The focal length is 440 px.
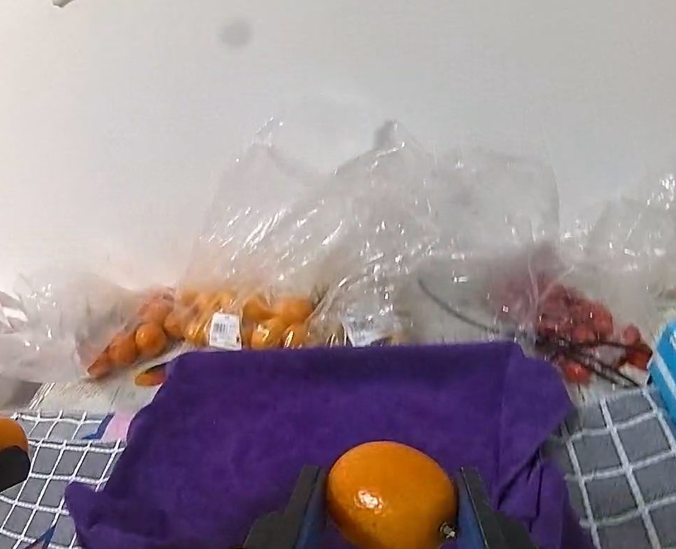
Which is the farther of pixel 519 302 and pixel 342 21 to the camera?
pixel 342 21

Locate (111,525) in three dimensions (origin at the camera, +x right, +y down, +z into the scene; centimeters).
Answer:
(-17.8, 17.4, 25.6)

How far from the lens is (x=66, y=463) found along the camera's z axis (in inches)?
14.33

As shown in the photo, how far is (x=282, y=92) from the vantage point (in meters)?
0.443

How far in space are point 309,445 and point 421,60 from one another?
0.382m

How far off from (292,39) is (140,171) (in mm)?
244

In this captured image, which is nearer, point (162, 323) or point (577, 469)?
point (577, 469)

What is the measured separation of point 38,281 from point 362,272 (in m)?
0.352

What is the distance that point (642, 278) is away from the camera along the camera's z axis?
367 millimetres

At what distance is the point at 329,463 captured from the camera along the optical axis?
31.1 cm

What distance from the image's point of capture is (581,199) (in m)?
0.430

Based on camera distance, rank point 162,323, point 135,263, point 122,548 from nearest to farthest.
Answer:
point 122,548 → point 162,323 → point 135,263

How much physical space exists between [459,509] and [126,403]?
1.441ft

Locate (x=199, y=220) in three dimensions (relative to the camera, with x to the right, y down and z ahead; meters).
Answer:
(-0.172, -0.073, 0.525)

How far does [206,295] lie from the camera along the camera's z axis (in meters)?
0.485

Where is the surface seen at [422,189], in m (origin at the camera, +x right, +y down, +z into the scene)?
(0.064, -0.068, 0.335)

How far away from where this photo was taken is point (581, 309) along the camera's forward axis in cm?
37.3

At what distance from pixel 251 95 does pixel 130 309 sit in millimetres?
276

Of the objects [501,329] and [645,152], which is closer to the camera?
[501,329]

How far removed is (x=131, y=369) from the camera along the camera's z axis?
486mm

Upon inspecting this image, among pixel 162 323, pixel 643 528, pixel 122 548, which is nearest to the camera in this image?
pixel 643 528

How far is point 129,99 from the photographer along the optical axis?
0.463 meters

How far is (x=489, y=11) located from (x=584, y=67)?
4.47 inches
